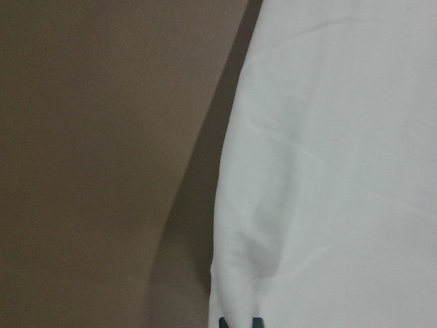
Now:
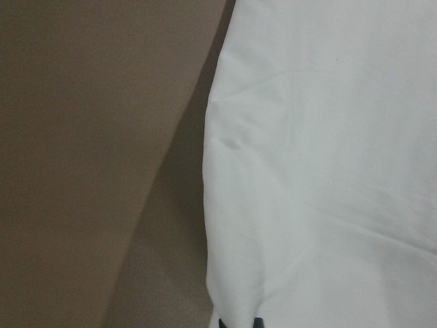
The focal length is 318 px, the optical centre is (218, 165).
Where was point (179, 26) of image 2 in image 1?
out of view
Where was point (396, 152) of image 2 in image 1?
out of view
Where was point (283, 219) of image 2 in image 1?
[335, 204]
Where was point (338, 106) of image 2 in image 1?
[406, 64]
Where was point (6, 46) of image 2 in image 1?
out of view
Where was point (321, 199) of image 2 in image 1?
[384, 181]
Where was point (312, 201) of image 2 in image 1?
[372, 182]
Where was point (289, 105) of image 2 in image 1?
[345, 62]
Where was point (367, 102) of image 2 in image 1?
out of view
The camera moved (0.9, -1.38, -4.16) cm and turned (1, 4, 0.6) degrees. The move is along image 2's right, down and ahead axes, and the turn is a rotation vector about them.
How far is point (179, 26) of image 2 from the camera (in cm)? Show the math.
Same point in image 1: out of view, so can't triangulate
Depth ≈ 21.7 cm
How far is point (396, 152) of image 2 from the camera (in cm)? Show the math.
Same point in image 1: out of view, so can't triangulate
Depth ≈ 25.6 cm
